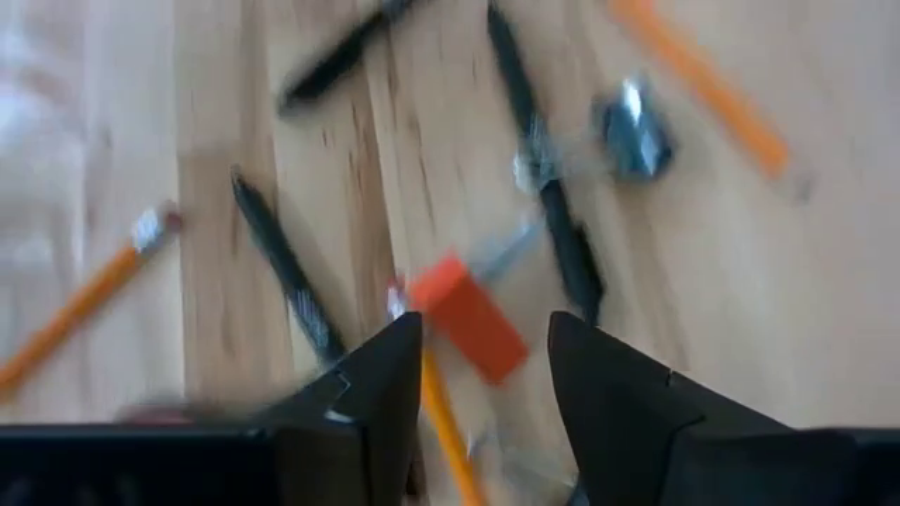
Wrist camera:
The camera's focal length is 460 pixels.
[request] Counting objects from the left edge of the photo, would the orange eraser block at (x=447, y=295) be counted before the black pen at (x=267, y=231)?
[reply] no
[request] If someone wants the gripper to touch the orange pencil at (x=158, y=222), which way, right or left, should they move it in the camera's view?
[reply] left
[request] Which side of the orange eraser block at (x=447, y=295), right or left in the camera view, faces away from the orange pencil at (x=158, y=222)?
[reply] right
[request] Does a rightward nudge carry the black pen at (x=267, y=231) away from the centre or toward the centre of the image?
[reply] toward the centre
